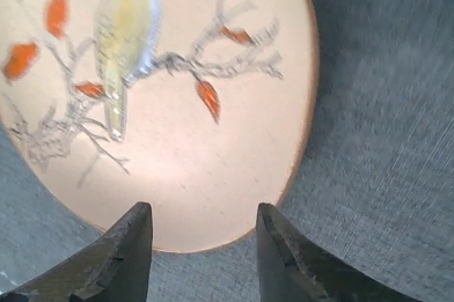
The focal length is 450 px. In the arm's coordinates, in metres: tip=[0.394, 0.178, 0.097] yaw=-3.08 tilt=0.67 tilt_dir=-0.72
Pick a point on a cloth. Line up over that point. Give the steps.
Cloth: pixel (434, 182)
Spot straight below the gripper: (276, 141)
Error right in the picture ≈ 0.066 m
Error up in the picture ≈ -0.013 m
Picture right, in the arm's axes = (cos(yaw), sin(yaw)) = (cos(-3.08), sin(-3.08)) = (-0.998, -0.062)
Picture up, in the arm's axes = (-sin(yaw), cos(yaw)) = (0.062, -0.998)
Move = error right × picture right + error up × picture up = 0.066 × (-0.998, -0.062) + (-0.013) × (0.062, -0.998) = (-0.067, 0.009) m
Target = tip + move = (0.394, 0.178) + (-0.067, 0.009) = (0.327, 0.187) m
Length of the move = √((-0.067)² + 0.009²) = 0.068 m
Lined up before moving (within 0.02 m)? 0.068 ≥ 0.02, so no
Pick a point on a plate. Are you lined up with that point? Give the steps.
Plate: pixel (147, 35)
Spot straight below the gripper: (276, 141)
Error right in the picture ≈ -0.074 m
Error up in the picture ≈ 0.039 m
Picture right, in the arm's axes = (cos(yaw), sin(yaw)) = (cos(-3.08), sin(-3.08)) = (-0.998, -0.062)
Picture up, in the arm's axes = (-sin(yaw), cos(yaw)) = (0.062, -0.998)
Move = error right × picture right + error up × picture up = -0.074 × (-0.998, -0.062) + 0.039 × (0.062, -0.998) = (0.076, -0.034) m
Target = tip + move = (0.394, 0.178) + (0.076, -0.034) = (0.470, 0.144) m
Length of the move = √(0.076² + (-0.034)²) = 0.083 m
Lined up (within 0.02 m)? 0.083 ≥ 0.02, so no
